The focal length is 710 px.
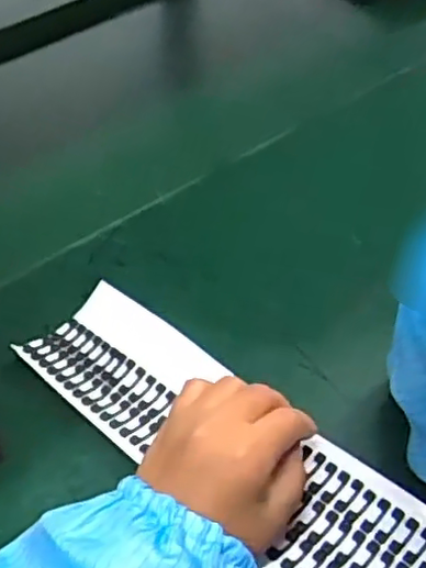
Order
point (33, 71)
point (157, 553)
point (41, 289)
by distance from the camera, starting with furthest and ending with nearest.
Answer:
1. point (33, 71)
2. point (41, 289)
3. point (157, 553)

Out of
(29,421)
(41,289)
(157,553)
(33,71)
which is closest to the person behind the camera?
(157,553)

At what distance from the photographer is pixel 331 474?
0.354 m

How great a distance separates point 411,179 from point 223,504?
0.361m

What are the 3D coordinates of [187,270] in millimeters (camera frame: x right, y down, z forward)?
(-17, -8, 468)

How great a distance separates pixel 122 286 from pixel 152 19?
0.409 m

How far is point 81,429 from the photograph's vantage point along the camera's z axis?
37.7cm

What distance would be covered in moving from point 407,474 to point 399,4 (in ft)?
1.789

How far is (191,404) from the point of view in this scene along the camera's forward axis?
0.335m

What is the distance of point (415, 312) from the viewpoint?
0.882 feet

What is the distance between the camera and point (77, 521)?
294 millimetres

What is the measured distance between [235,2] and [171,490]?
0.604 metres

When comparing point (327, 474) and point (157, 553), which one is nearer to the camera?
point (157, 553)

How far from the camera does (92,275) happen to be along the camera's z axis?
469mm

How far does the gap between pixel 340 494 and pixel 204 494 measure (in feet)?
0.279

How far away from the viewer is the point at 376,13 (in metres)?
0.734

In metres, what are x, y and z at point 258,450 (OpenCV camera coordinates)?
(0.020, 0.073, 0.306)

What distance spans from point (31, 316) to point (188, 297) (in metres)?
0.101

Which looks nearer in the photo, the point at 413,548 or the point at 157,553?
the point at 157,553

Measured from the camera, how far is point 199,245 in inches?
19.32

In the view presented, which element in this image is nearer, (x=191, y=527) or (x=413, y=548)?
(x=191, y=527)

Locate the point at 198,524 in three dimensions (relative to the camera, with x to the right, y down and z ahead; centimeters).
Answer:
(-0.6, 10.0, 28.9)

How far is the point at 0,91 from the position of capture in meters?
0.671
